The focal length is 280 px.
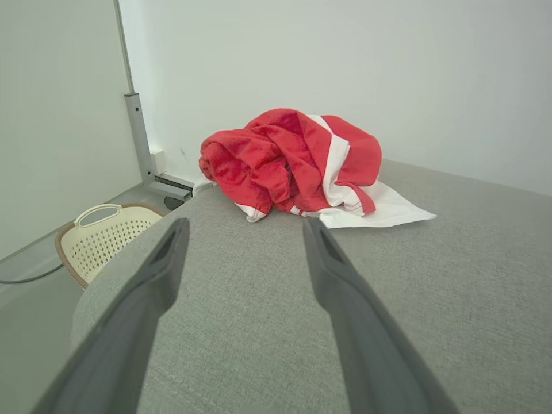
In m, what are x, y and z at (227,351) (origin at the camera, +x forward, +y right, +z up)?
(0.214, -0.038, -0.116)

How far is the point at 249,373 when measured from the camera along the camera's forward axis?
0.662 feet

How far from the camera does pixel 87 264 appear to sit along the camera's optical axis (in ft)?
2.16

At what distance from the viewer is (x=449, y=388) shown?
0.19 metres

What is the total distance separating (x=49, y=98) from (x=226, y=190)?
63.8 centimetres

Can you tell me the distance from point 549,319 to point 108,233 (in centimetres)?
83.4

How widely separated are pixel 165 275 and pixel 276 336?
171 mm

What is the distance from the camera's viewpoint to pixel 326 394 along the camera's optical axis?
19.0 centimetres

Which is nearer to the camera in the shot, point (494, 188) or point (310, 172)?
point (310, 172)

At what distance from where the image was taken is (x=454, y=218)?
1.132 ft

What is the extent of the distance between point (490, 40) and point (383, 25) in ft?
0.64

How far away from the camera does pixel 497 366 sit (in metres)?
0.20

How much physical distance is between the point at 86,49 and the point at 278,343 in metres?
0.89

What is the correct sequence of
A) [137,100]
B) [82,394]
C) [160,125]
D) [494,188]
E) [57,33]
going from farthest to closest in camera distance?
[160,125]
[137,100]
[57,33]
[494,188]
[82,394]

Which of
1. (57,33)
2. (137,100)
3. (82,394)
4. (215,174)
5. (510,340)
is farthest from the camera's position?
(137,100)

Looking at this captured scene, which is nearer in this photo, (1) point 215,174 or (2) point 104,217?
(1) point 215,174

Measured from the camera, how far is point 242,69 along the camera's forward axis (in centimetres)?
77.4

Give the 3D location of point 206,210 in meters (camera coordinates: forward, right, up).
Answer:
(0.367, -0.093, -0.005)

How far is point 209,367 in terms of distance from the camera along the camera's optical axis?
0.674 feet

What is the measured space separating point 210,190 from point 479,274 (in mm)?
332

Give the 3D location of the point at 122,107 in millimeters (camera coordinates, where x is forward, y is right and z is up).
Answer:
(849, -492, 324)

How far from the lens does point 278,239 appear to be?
1.021ft

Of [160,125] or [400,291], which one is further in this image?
[160,125]
